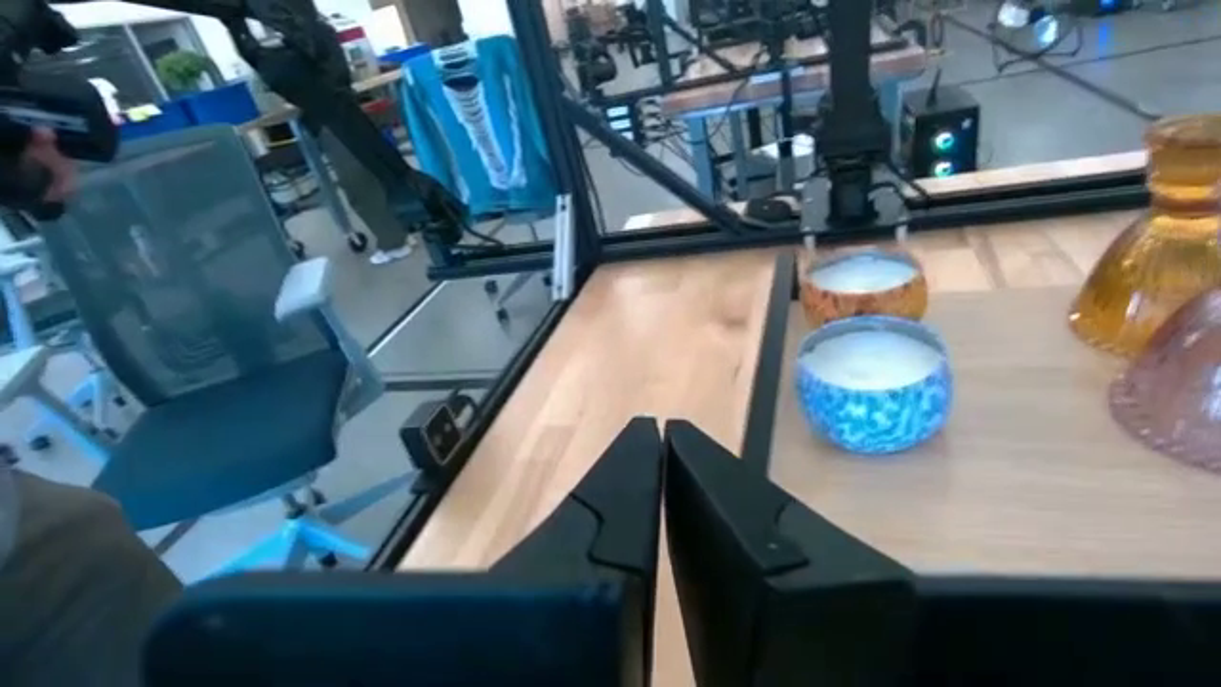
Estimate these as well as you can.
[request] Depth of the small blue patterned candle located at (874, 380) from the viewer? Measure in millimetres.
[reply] Somewhere near 248 mm.
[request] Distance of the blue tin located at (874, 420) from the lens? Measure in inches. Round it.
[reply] Estimated at 9 in.
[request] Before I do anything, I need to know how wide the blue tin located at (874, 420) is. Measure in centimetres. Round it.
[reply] Around 6 cm across.
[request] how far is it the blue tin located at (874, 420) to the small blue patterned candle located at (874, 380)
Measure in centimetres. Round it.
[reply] My estimate is 2 cm.
